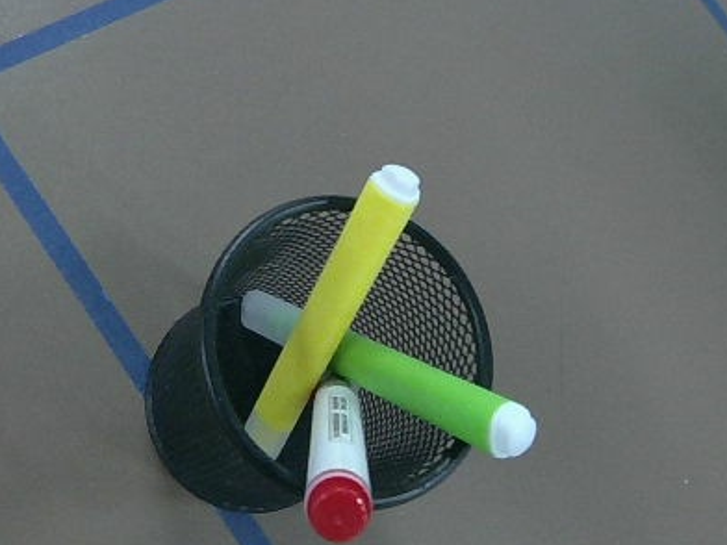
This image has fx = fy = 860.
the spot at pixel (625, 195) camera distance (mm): 439
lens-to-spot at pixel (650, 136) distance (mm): 458
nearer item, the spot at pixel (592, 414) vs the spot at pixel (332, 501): spot at pixel (332, 501)
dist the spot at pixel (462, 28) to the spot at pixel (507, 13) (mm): 31
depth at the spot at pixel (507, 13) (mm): 443
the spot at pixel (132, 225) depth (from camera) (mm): 328
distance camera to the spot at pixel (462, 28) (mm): 428
